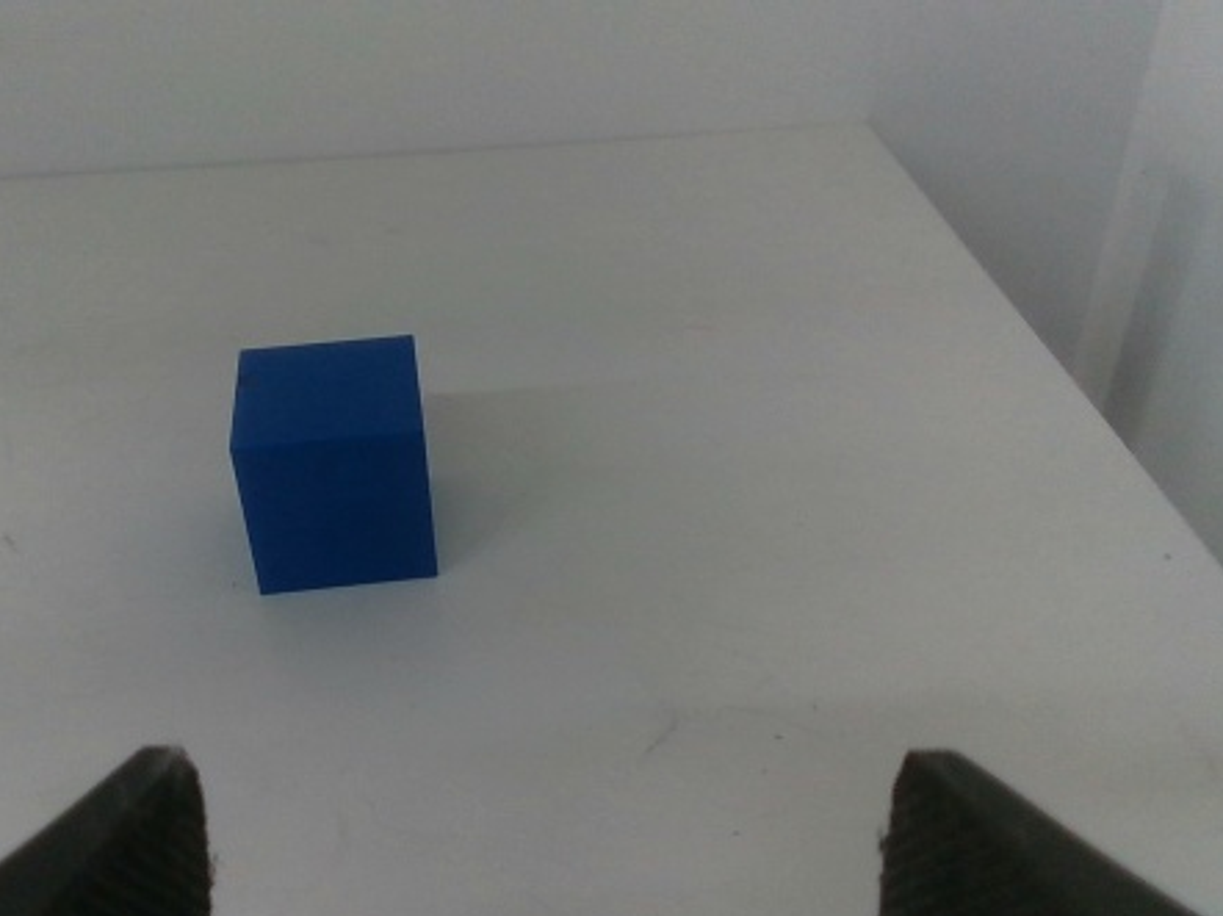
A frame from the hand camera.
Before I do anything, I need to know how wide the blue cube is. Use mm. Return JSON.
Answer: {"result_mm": 50}
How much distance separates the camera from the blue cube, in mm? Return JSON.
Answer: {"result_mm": 327}
